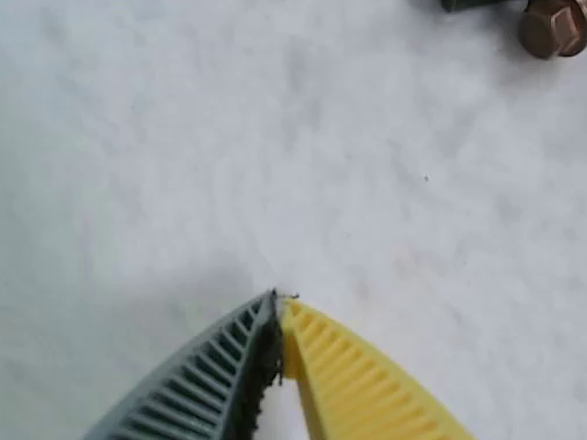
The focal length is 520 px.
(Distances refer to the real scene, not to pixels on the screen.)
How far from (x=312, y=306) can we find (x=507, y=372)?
50 mm

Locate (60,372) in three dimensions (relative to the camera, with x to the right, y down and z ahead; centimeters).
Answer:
(-5.9, 3.8, 13.4)

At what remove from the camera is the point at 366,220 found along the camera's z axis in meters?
0.133

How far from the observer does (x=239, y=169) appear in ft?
0.447

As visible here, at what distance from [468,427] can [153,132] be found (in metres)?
0.109

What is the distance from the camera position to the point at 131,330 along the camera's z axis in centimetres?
13.4

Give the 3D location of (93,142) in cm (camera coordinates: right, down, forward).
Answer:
(-5.3, -2.0, 13.9)

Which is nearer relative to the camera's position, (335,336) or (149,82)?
(335,336)

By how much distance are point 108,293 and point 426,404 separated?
0.275ft

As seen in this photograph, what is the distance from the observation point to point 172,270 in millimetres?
135

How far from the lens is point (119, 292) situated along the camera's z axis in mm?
135

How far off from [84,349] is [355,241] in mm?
74

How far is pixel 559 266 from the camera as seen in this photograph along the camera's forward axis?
0.129m

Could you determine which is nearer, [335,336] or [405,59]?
[335,336]

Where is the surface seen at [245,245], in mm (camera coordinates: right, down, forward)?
(-12, 7, 134)

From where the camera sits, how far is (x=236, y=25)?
0.459 feet

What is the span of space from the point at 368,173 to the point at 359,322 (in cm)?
3.8

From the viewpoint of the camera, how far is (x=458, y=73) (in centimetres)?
13.5

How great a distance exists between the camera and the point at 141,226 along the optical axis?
0.137m

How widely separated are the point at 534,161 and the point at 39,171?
5.03 inches

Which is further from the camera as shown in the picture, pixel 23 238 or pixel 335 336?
pixel 23 238
